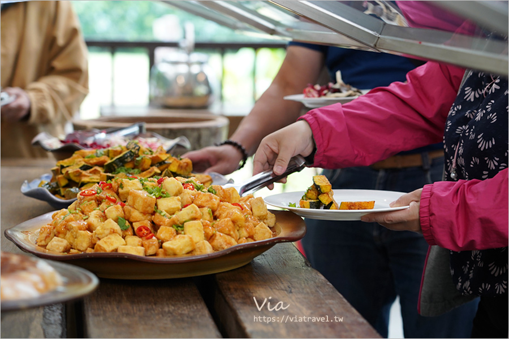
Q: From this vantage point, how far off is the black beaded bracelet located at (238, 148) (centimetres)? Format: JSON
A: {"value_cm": 154.4}
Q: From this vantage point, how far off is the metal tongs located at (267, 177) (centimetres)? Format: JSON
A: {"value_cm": 124.1}
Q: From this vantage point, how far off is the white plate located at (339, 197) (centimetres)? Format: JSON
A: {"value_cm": 119.7}
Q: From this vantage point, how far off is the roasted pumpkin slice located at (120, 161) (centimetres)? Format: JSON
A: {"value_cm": 134.5}
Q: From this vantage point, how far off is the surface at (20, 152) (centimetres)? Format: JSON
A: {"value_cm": 206.1}
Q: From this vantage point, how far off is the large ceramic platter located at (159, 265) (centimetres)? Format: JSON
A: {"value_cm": 96.0}
